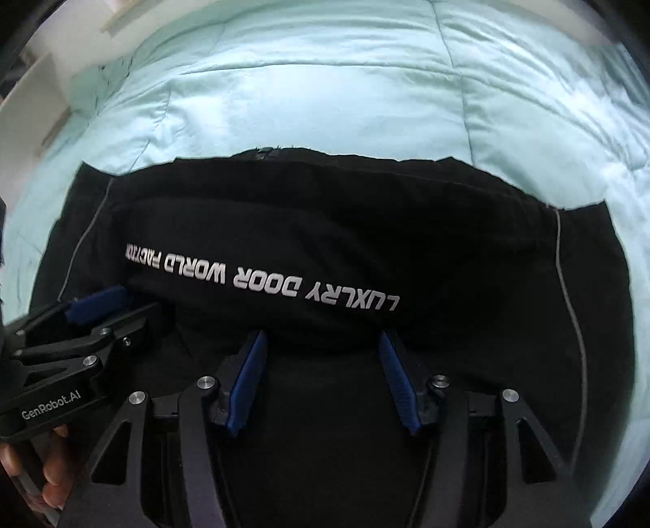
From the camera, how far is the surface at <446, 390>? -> 65 mm
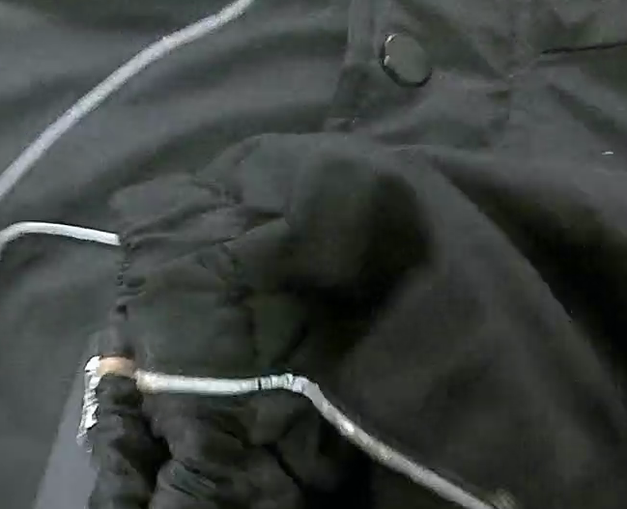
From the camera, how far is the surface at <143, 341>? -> 98 mm
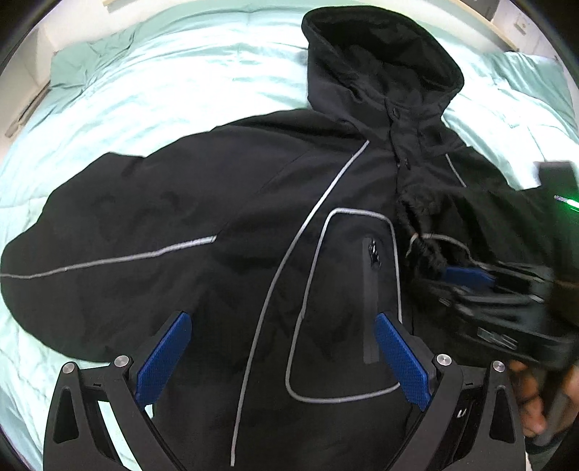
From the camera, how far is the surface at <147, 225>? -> 171 mm
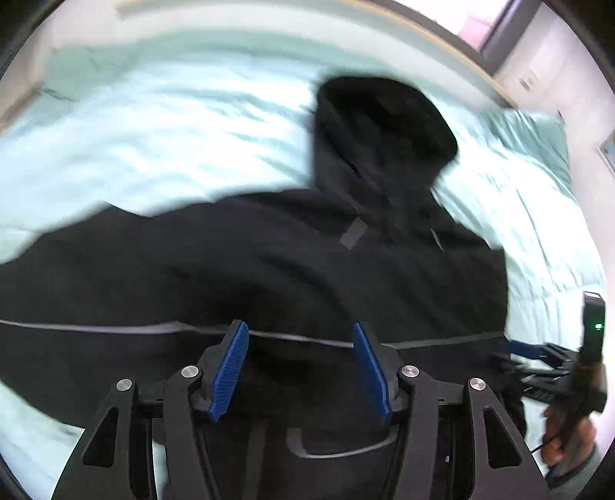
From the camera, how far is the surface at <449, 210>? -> 386 mm
